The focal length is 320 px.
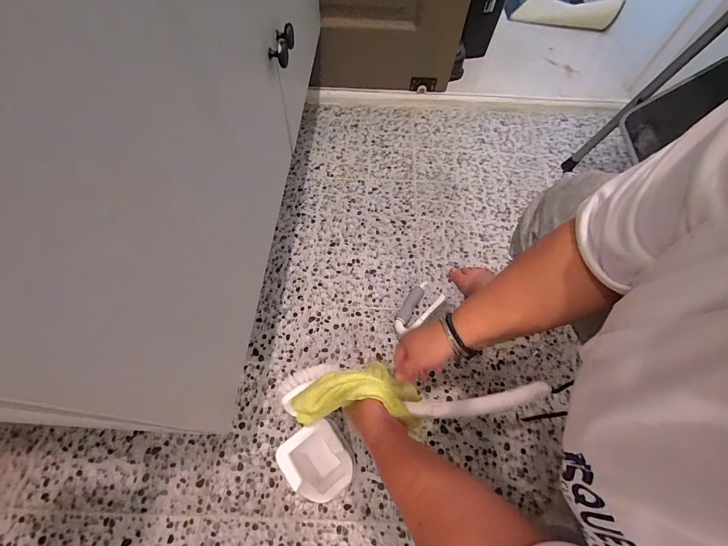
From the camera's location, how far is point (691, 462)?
157 millimetres

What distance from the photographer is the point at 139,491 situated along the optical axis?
56.8cm

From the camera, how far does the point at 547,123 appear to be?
1030 millimetres

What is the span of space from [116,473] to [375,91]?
1.16m

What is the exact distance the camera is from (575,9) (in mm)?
1204

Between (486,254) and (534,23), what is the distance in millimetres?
1022

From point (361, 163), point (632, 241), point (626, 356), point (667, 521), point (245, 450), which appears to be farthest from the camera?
point (361, 163)

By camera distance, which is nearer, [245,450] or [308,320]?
[245,450]

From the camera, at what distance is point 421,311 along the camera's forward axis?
73.8 cm

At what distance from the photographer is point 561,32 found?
1206mm

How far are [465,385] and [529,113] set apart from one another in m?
0.90

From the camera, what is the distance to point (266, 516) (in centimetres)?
55.7

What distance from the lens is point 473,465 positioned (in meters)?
0.60

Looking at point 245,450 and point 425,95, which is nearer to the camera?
point 245,450

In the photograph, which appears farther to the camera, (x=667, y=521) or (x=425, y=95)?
(x=425, y=95)

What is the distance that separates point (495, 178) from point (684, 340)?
0.84 m

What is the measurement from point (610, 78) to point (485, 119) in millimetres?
603

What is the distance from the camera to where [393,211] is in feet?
2.84

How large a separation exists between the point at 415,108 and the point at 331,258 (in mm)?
610

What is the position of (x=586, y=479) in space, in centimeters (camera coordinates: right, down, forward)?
(13.7, 12.7, 19.7)

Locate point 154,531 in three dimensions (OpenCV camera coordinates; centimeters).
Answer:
(-35.4, 43.7, 54.1)

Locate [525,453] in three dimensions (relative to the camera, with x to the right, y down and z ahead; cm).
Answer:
(31.1, 34.6, 61.4)

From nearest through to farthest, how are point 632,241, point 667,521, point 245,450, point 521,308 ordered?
1. point 667,521
2. point 632,241
3. point 521,308
4. point 245,450
